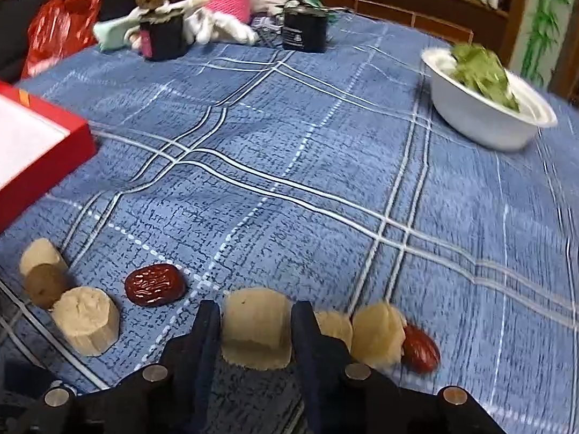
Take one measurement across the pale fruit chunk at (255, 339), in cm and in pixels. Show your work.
Real size: about 3.2 cm
Endpoints: (255, 369), (257, 287)
Size in the image = sqrt((257 - 255)^2 + (369 - 287)^2) = 82 px
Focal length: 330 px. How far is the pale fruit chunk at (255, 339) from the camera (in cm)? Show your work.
Distance from the camera = focal length * real size / size in the image = 330 * 3.2 / 82 = 12.9 cm
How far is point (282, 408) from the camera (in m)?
0.120
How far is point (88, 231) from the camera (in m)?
0.176
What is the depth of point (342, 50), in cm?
37.1
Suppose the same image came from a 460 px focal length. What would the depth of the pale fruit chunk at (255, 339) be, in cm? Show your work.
Distance from the camera = focal length * real size / size in the image = 460 * 3.2 / 82 = 18.0 cm
